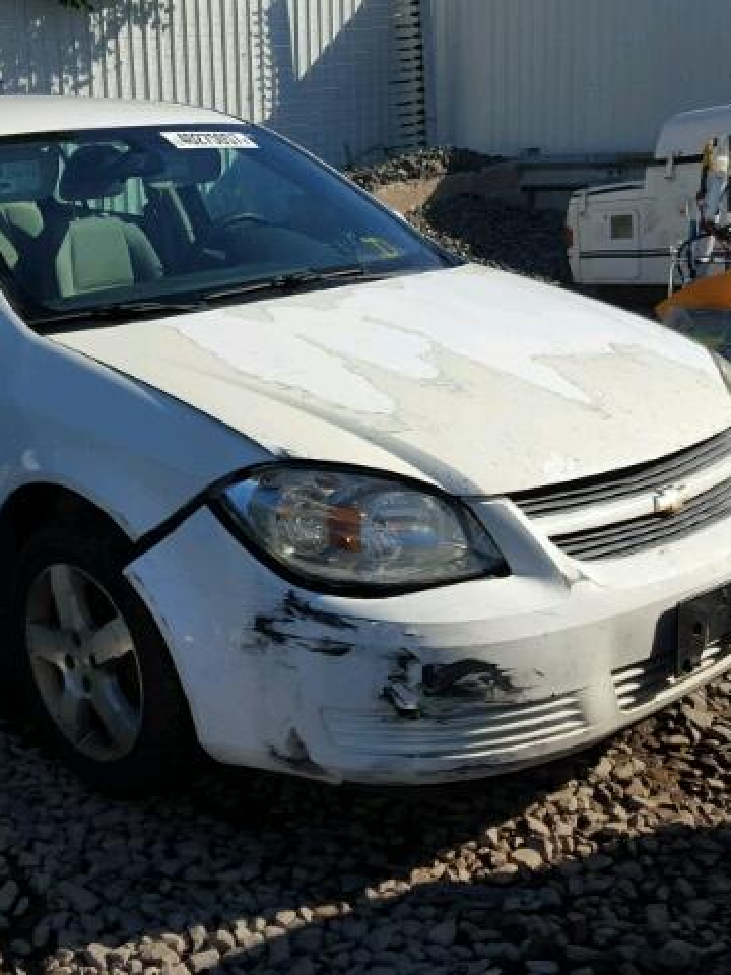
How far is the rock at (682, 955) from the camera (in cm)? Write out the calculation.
Opposite edges: (656, 955), (701, 955)
True size ≈ 9.1 cm
Size in the image = 701 − 656 = 45 px
Focal length ≈ 1400 px
Depth = focal length × true size / size in the image = 1400 × 9.1 / 45 = 283.1 cm
